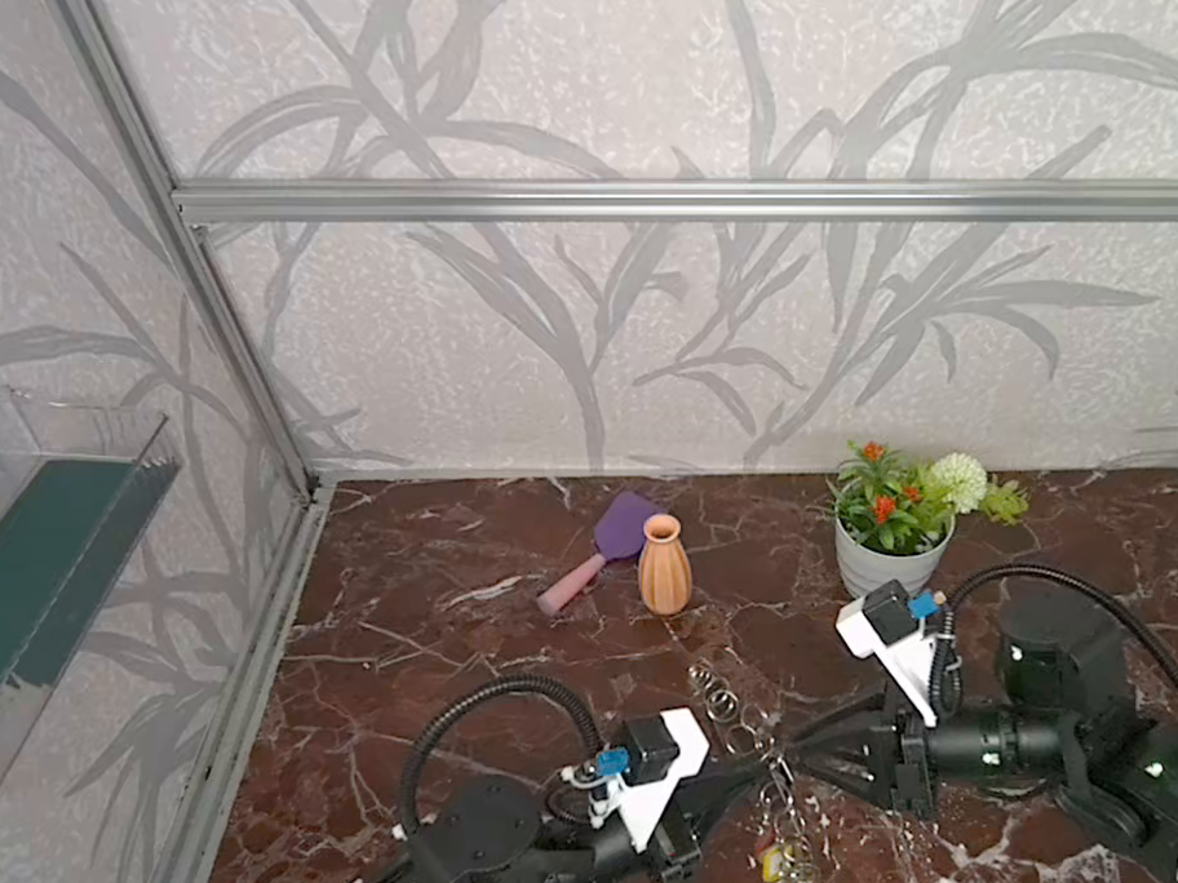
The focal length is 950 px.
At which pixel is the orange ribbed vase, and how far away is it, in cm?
(665, 577), 103.4 cm
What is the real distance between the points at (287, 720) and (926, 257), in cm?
85.0
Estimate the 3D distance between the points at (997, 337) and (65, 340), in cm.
95.4
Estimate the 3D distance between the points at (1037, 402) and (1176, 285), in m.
0.201
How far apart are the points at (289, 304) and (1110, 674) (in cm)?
94.4
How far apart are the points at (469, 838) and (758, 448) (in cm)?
80.7
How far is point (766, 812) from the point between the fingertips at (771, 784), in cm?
2.8
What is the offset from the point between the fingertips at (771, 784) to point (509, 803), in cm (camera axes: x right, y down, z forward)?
-15.3, -1.6, -11.4
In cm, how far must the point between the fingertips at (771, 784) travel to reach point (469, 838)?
21.4
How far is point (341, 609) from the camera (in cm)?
110.2
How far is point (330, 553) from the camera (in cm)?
116.2
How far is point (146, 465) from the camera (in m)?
0.751
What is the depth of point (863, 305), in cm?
108.6
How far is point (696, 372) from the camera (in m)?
1.150
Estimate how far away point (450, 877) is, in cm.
50.2
